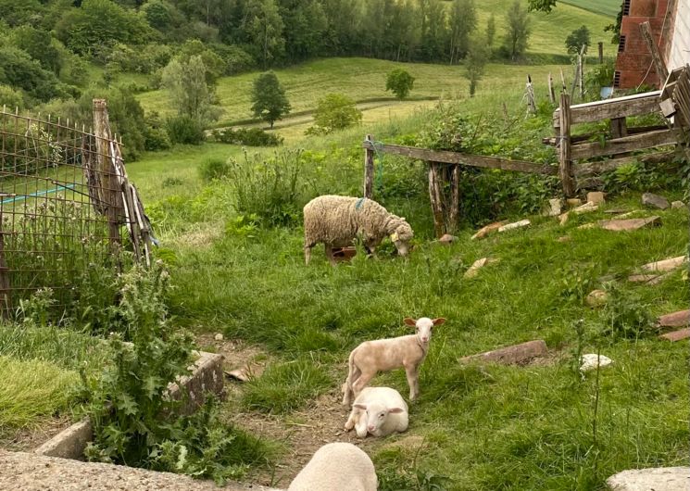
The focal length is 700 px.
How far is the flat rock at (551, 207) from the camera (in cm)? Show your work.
Edge pixels: (543, 206), (562, 206)
Real size ≈ 28.9 cm
Size in the image = 562 - 543 = 19 px
Depth = focal length · real size / size in the image = 700 · 28.9 / 19 = 1064.7 cm
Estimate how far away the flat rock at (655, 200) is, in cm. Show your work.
Edge pixels: (641, 197), (670, 205)
Real size ≈ 40.6 cm
Size in the image = √((670 - 641)² + (205 - 197)²) = 30 px
Depth = focal length · real size / size in the image = 700 · 40.6 / 30 = 947.3 cm
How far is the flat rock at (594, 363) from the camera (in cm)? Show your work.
Edge pixels: (579, 369), (612, 360)
Real size ≈ 28.7 cm
Size in the image = √((612 - 579)² + (369 - 360)²) = 34 px
Depth = focal length · real size / size in the image = 700 · 28.7 / 34 = 590.9 cm
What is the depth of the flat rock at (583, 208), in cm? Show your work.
Edge pixels: (573, 212), (597, 204)
Real size ≈ 35.8 cm
Size in the image = √((597 - 573)² + (212 - 204)²) = 25 px
Depth = focal length · real size / size in the image = 700 · 35.8 / 25 = 1002.4 cm
